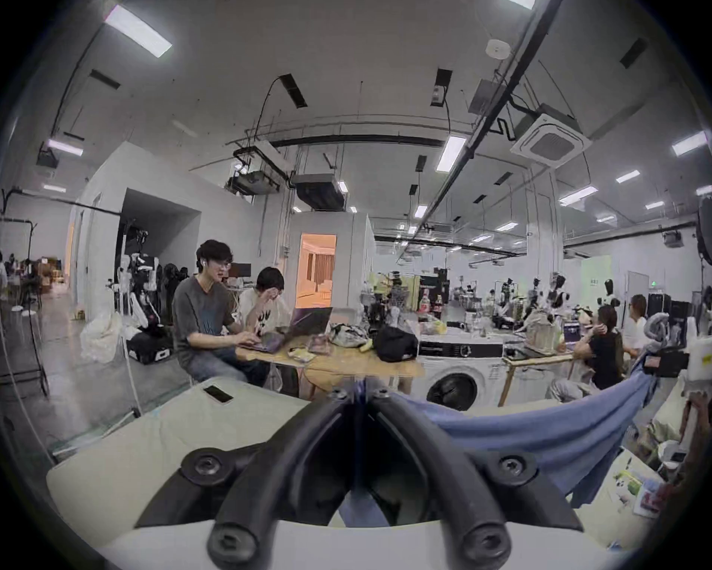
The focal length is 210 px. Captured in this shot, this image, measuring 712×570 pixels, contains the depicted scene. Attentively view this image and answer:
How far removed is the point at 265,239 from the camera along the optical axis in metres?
5.656

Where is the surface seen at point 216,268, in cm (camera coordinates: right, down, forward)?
(-87.2, -10.1, 114.2)

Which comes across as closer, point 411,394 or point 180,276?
point 411,394

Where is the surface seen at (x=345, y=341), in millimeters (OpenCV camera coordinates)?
(-62, 341, 1245)

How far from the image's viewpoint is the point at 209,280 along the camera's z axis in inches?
45.92

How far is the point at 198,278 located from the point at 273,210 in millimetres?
5170

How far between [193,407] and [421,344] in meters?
1.189

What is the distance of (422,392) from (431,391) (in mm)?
63

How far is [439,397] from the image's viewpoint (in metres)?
1.156

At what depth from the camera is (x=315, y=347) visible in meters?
1.177

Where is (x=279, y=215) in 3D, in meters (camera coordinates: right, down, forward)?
(-2.189, -2.015, 5.677)

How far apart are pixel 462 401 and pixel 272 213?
242.56 inches

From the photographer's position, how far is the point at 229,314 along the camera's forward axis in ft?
4.428

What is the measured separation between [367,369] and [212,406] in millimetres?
745

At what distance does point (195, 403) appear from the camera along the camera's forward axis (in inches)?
25.11

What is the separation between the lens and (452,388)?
115.3 cm

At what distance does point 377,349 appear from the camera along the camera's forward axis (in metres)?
1.158

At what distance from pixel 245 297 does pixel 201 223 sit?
12.239 ft

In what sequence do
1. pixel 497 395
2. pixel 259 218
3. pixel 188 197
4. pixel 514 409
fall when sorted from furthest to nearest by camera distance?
1. pixel 259 218
2. pixel 188 197
3. pixel 497 395
4. pixel 514 409

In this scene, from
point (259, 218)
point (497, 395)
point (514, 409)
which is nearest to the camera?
point (514, 409)

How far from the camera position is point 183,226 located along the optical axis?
3684mm

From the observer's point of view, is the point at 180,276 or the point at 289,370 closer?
the point at 289,370

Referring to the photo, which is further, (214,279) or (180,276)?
(180,276)
